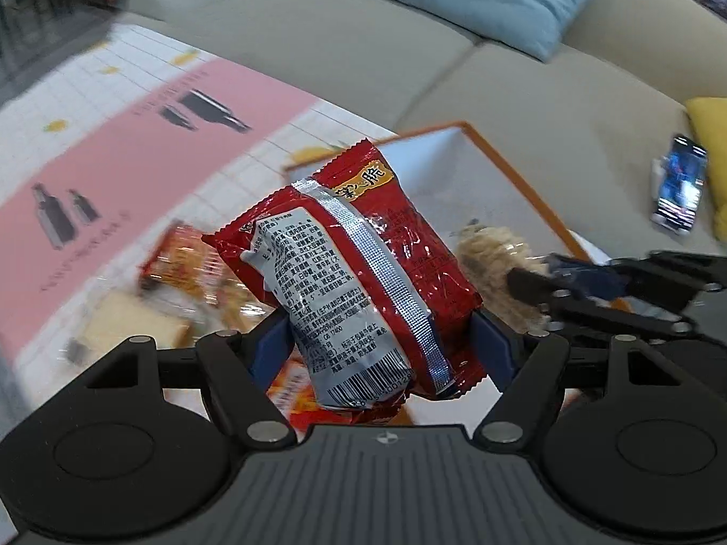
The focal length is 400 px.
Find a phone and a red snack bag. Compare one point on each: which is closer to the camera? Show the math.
Phone: at (679, 197), depth ≈ 48.6 cm
Red snack bag: at (379, 303), depth ≈ 12.5 cm
Comparison: 12.5 < 48.6
Answer: red snack bag
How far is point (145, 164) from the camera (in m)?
0.497
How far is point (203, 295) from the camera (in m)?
0.368
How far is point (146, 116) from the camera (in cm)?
56.5
